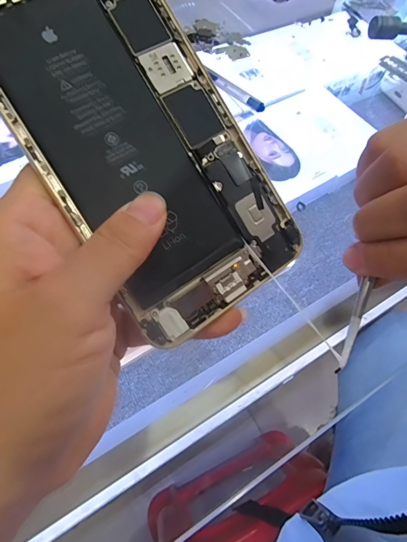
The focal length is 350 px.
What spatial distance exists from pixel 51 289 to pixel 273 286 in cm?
41.1

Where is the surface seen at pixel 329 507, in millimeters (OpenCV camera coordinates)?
(81, 150, 242)

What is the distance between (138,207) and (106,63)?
5.8 centimetres

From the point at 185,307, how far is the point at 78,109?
0.084m

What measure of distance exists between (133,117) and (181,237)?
50mm

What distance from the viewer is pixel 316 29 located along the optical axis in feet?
2.031

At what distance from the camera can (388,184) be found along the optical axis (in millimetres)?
127

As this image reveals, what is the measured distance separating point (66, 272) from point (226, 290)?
0.065 metres

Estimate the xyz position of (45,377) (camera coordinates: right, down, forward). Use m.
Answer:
(-0.039, 0.025, 0.088)

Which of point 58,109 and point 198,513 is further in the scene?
point 198,513

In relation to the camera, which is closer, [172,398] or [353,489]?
[172,398]

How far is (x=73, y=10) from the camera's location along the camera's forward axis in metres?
0.122

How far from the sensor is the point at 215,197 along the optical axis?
0.141 meters

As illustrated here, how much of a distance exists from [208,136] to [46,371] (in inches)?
4.02

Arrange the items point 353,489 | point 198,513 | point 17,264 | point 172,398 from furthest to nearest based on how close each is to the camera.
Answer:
point 198,513 → point 353,489 → point 172,398 → point 17,264

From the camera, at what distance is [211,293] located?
0.139m

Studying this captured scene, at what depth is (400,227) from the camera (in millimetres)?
122

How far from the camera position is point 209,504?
0.758 m

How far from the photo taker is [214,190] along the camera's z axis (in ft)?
0.462

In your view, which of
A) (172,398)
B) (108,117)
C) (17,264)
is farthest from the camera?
(172,398)

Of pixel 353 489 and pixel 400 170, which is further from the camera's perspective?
pixel 353 489

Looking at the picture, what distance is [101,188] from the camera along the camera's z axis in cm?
12.6

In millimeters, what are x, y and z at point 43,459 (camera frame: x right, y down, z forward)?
(-39, 46, 91)
